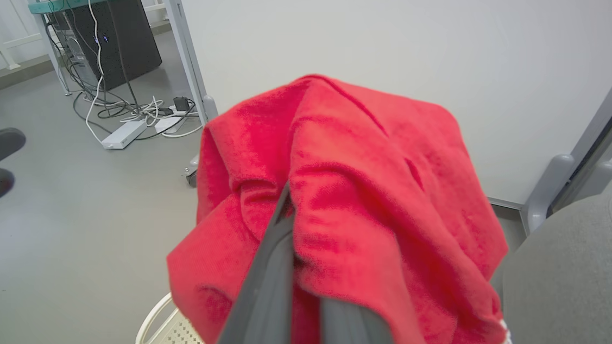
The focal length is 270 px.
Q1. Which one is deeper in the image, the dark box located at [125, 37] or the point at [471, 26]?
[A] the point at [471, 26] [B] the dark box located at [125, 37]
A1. B

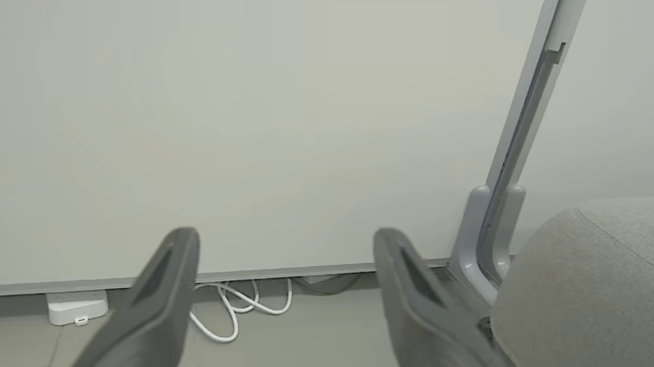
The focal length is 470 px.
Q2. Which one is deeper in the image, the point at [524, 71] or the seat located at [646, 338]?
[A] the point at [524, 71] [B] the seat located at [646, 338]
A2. A

